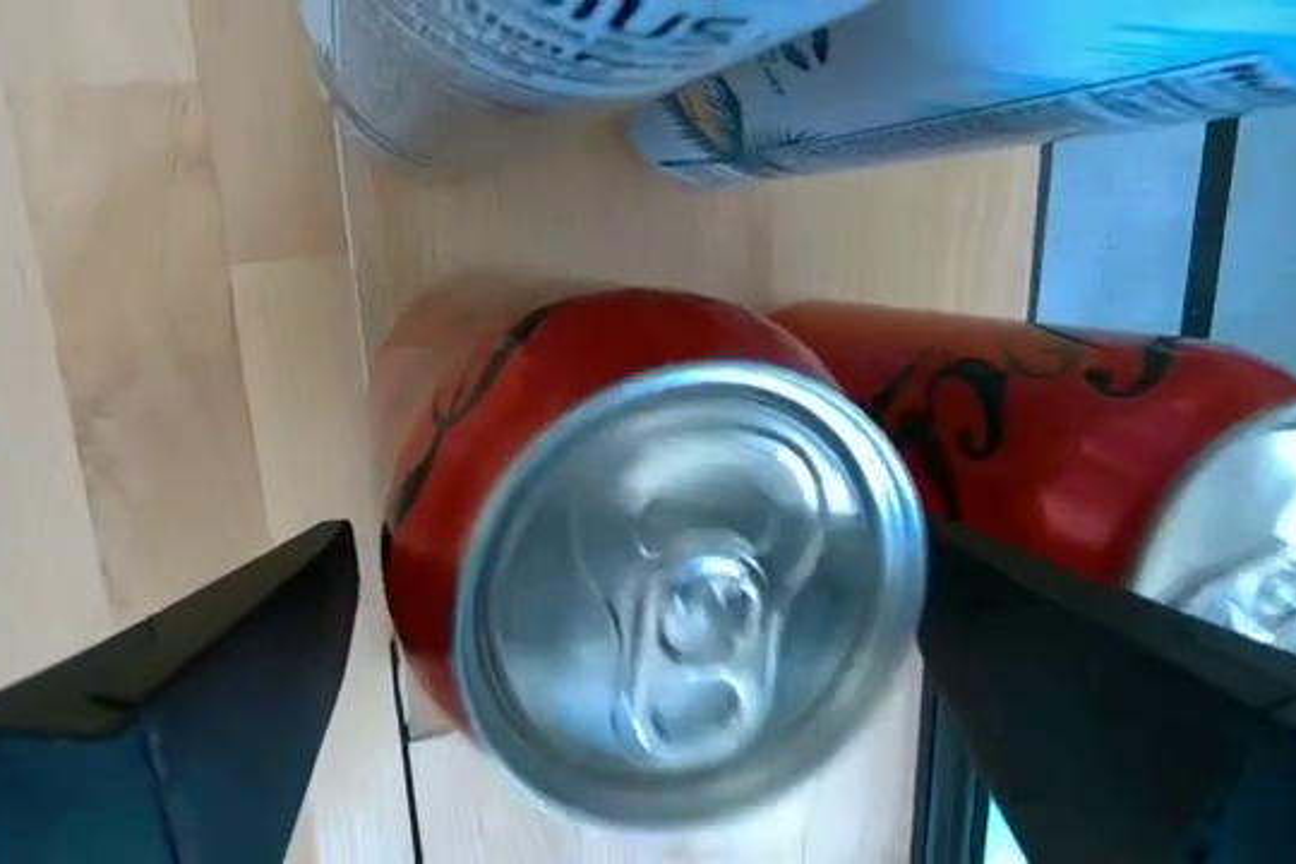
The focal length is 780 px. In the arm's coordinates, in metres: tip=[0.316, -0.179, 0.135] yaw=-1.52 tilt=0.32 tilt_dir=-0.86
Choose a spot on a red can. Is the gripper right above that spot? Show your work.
Red can: at (680, 565)
Spot straight below the gripper: (620, 564)
Offset right in the picture ≈ -0.001 m
Offset up in the picture ≈ 0.007 m
Picture right, in the arm's axes = (cos(yaw), sin(yaw)) = (cos(-1.52), sin(-1.52)) = (0.051, -0.999)
Picture up, in the arm's axes = (-sin(yaw), cos(yaw)) = (0.999, 0.051)
Move = offset right × picture right + offset up × picture up = -0.001 × (0.051, -0.999) + 0.007 × (0.999, 0.051) = (0.007, 0.001) m
New position = tip + move = (0.316, -0.179) + (0.007, 0.001) = (0.323, -0.178) m
Length of the move = √(0.007² + 0.001²) = 0.007 m
Lined up (within 0.02 m)? 0.007 < 0.02, so yes
